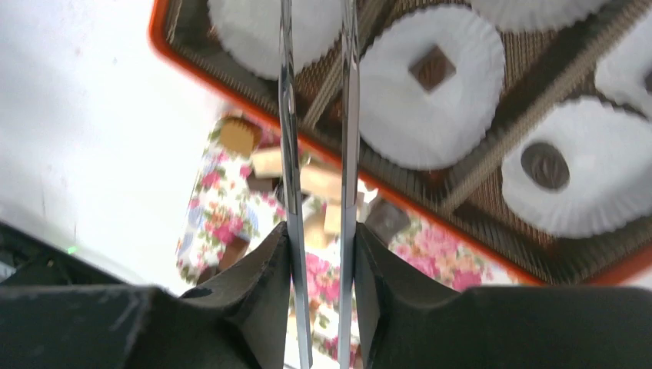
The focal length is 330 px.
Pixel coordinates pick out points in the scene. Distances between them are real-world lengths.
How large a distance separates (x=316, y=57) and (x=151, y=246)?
0.290 m

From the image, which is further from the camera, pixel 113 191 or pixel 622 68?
pixel 113 191

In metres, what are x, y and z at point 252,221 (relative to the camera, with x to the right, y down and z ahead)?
(-0.069, 0.032, 0.313)

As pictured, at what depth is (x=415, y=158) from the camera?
9.34 inches

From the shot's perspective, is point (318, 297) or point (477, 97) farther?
point (318, 297)

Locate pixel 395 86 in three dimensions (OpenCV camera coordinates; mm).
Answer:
(46, -68, 222)

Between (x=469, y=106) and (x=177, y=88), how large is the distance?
0.730 ft

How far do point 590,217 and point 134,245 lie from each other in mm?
428

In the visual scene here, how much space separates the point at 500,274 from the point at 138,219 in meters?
0.360

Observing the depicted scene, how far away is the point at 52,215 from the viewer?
15.24 inches

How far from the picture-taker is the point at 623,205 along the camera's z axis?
209 mm

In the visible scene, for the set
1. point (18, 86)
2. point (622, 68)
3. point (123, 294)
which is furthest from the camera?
point (18, 86)

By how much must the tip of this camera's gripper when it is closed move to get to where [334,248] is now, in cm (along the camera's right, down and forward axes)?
(0.9, 3.8, 15.6)

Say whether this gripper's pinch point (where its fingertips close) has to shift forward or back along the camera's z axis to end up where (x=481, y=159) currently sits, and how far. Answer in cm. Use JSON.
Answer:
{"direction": "forward", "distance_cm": 4.8}

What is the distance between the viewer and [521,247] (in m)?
0.236

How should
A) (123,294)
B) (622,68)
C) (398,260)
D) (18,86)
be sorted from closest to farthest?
(123,294)
(398,260)
(622,68)
(18,86)

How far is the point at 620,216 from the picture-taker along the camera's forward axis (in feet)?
0.681

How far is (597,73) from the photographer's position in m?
0.191

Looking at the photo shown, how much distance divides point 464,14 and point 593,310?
200mm

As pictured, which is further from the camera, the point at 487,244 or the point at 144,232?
the point at 144,232

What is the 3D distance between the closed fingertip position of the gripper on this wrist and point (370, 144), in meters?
0.102

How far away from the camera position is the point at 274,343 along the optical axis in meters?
0.081

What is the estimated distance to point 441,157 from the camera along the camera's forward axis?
0.762 feet

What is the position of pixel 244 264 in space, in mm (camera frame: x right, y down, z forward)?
(-23, 22, 94)

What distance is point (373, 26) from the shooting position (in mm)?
190

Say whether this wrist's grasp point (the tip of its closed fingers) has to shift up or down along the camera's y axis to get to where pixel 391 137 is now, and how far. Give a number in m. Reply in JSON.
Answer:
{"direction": "up", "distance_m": 0.053}

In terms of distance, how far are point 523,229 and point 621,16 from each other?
0.483ft
